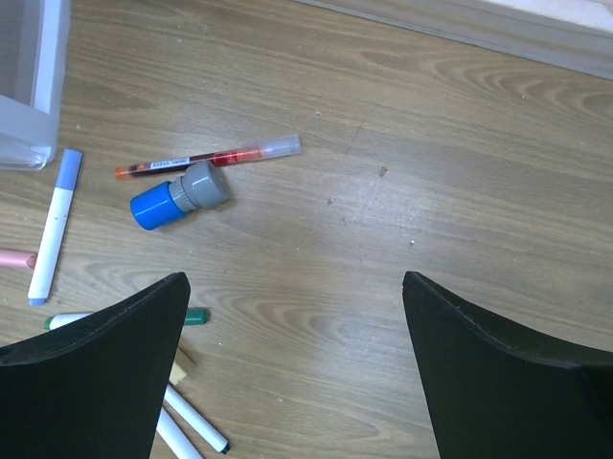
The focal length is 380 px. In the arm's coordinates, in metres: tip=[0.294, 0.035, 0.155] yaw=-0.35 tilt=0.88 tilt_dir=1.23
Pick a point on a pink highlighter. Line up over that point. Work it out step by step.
Pink highlighter: at (11, 258)
Where the gripper would land: (302, 258)
Gap right in the picture ~ -0.222 m
Gap up in the picture ~ 0.002 m
Picture right, in the arm's axes = (cos(yaw), sin(yaw)) = (cos(-0.35), sin(-0.35)) = (0.939, -0.343)
Picture up, in the arm's axes = (-sin(yaw), cos(yaw)) = (0.343, 0.939)
Move = gap right * picture right + gap up * picture up = -0.222 * (0.939, -0.343) + 0.002 * (0.343, 0.939) = (-0.208, 0.078) m
Goal = tip + move = (0.294, 0.035) + (-0.208, 0.078) = (0.086, 0.113) m
Length of the move = sqrt((-0.208)**2 + 0.078**2) = 0.222 m
Already lined up (within 0.02 m)? 0.222 >= 0.02, so no
